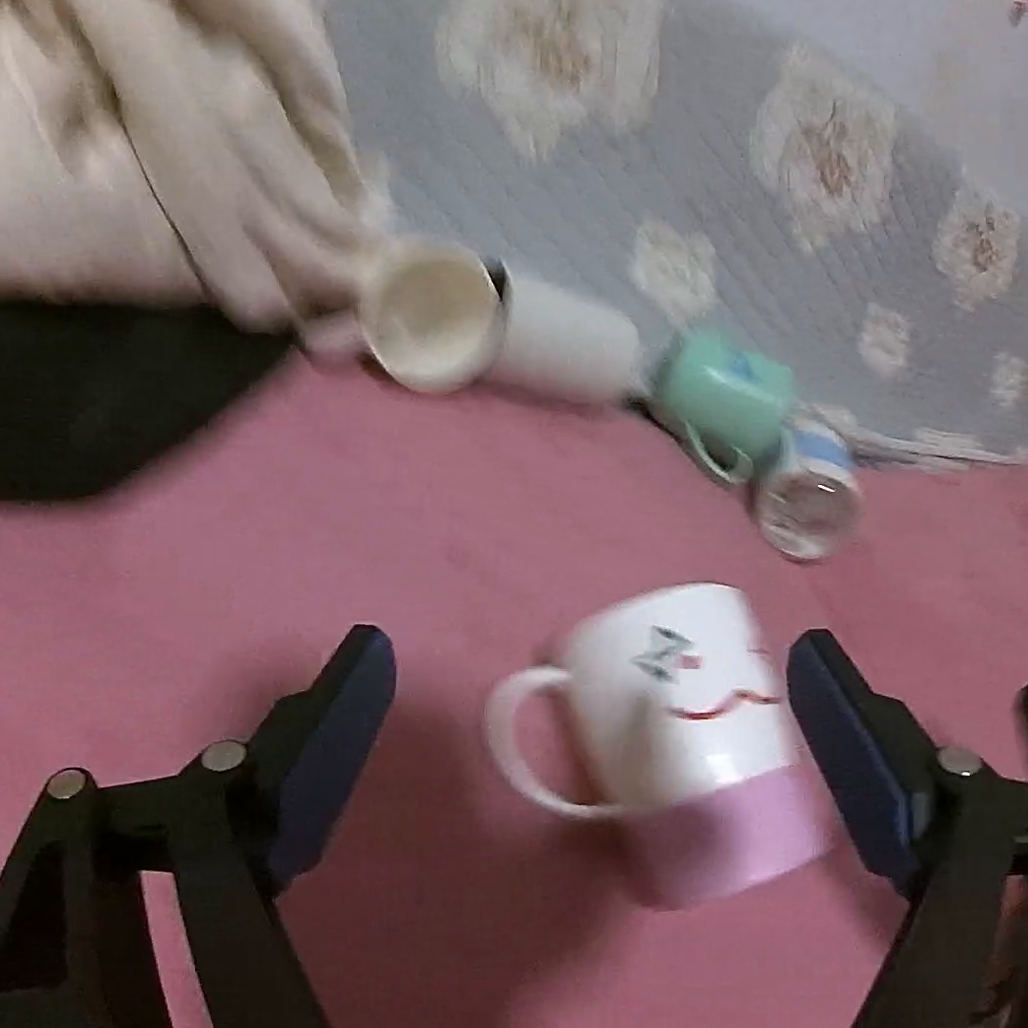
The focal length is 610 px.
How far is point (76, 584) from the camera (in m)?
0.168
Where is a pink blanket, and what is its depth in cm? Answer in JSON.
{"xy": [477, 945], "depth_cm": 14.7}
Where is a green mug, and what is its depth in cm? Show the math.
Pixel: (728, 398)
Edge pixels: (656, 376), (780, 435)
Apparent size = sqrt((780 - 656)^2 + (435 - 376)^2) = 137 px
True size ≈ 10.2 cm
Depth = focal length * true size / apparent size = 610 * 10.2 / 137 = 45.4 cm
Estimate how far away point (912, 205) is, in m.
0.565
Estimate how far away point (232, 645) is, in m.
0.187
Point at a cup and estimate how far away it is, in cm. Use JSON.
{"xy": [668, 683], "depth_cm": 18.8}
